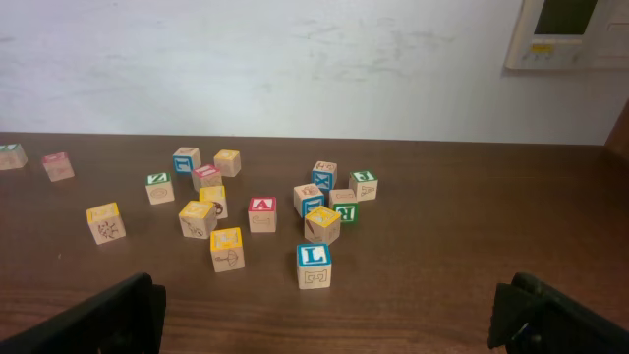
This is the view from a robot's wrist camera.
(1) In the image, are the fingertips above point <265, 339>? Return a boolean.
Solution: True.
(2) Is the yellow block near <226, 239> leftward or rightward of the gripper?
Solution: Left!
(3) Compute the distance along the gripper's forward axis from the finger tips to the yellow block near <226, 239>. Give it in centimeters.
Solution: 19.4 cm in the pointing direction.
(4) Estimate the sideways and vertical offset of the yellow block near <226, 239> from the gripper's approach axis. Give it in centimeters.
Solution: Move 8.7 cm to the left and 12.1 cm down.
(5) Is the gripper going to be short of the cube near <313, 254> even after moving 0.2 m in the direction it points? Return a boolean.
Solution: False
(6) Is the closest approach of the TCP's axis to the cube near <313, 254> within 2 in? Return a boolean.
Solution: False
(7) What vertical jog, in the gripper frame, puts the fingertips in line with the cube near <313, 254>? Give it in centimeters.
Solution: The TCP, moving up or down in the tool frame to center on the cube near <313, 254>, needs to go 12.3 cm down.
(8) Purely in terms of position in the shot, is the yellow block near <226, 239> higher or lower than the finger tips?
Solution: The yellow block near <226, 239> is higher in the shot.
